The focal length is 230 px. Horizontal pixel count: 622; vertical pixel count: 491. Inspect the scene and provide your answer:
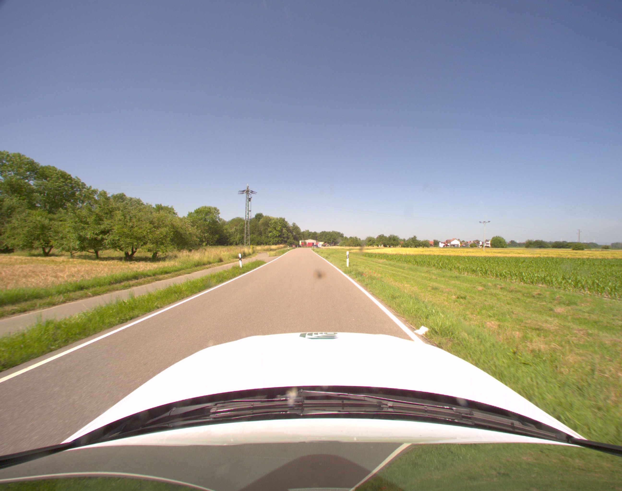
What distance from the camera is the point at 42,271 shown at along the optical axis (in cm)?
1140

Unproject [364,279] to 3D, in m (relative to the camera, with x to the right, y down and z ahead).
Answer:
(1.98, 1.42, 9.33)

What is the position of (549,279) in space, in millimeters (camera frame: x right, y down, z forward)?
(12989, 1959, 12932)

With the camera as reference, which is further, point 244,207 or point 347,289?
point 244,207

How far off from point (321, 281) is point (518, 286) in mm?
10085

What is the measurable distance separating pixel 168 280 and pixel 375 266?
1895 centimetres

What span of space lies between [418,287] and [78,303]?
13.4 meters

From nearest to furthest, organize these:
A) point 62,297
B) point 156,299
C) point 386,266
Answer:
point 156,299
point 62,297
point 386,266

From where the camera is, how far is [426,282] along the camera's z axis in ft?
44.5

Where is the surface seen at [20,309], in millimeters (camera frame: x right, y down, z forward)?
(-8118, 1772, 6421)

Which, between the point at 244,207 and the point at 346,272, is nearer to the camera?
the point at 346,272

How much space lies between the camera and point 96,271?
1264 centimetres

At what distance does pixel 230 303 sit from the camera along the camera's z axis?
6.30 m

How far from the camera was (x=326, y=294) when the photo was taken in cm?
721

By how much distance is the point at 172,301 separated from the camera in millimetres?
6718

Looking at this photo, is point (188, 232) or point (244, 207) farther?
point (244, 207)

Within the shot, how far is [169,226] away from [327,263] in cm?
1641

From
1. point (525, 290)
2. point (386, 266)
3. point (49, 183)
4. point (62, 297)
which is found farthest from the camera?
point (49, 183)

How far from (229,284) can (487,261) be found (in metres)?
33.0

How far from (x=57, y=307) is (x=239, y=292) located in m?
5.32

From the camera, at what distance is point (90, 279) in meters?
10.1

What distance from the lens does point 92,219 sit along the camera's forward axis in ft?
67.9

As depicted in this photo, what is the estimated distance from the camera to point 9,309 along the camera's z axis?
629 centimetres
